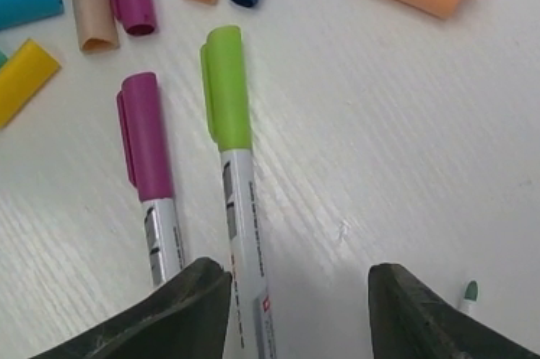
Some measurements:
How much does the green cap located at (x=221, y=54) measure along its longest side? 1.6 inches
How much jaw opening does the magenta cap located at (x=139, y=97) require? 0.5 inches
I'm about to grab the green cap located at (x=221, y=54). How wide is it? 0.5 inches
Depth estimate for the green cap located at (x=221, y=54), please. 7.3 inches
